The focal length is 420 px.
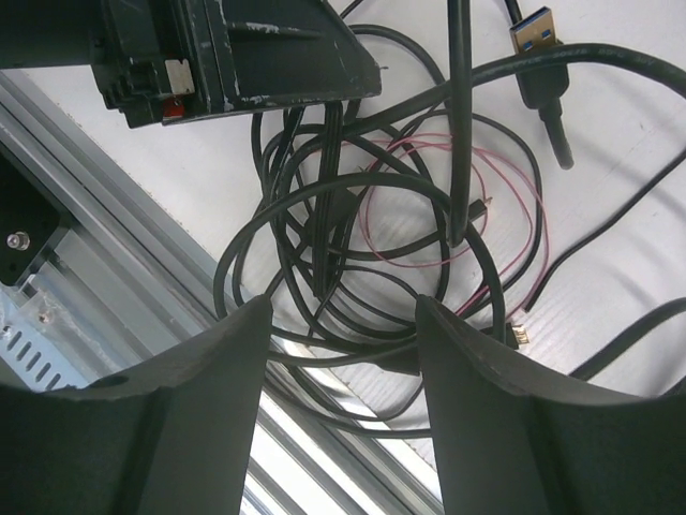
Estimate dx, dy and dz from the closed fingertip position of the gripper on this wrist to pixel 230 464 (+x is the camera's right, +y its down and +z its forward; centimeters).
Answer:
(-2.8, 3.4, -4.8)

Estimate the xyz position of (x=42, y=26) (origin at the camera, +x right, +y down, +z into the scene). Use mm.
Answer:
(-88, -65, 119)

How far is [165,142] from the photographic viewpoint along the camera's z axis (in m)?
0.284

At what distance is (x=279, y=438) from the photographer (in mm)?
269

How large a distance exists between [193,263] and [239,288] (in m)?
0.038

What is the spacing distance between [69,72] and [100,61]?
20.8 cm

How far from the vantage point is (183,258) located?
0.925 ft

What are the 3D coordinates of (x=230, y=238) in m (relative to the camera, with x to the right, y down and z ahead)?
(-0.078, -0.011, 0.277)

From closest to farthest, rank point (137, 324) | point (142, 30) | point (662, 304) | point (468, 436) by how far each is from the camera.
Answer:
1. point (468, 436)
2. point (142, 30)
3. point (662, 304)
4. point (137, 324)

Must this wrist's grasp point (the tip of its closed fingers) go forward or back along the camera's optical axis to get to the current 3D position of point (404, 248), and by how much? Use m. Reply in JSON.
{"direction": "forward", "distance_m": 0.104}

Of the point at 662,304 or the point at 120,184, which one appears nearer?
the point at 662,304

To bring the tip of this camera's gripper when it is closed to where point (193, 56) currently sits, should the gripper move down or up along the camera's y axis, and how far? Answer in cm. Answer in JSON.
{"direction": "up", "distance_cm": 7.4}

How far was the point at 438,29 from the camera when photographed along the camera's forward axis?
25.9cm

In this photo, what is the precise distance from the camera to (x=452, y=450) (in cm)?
10.0

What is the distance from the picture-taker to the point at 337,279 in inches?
10.12

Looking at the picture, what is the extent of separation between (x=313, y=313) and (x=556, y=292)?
5.81 inches

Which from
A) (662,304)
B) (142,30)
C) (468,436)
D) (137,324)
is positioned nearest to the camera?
(468,436)

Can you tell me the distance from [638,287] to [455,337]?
0.647ft

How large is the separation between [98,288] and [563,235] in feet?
1.012

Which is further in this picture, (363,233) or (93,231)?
(93,231)

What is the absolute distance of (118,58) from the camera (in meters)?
0.122

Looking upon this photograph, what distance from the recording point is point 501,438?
69mm

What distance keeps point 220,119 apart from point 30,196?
14.5 cm

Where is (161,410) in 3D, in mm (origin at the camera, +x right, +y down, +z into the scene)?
(-29, 24, 64)

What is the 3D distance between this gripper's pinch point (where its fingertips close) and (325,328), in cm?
11.3

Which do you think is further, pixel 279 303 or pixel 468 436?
pixel 279 303

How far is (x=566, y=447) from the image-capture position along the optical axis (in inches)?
1.99
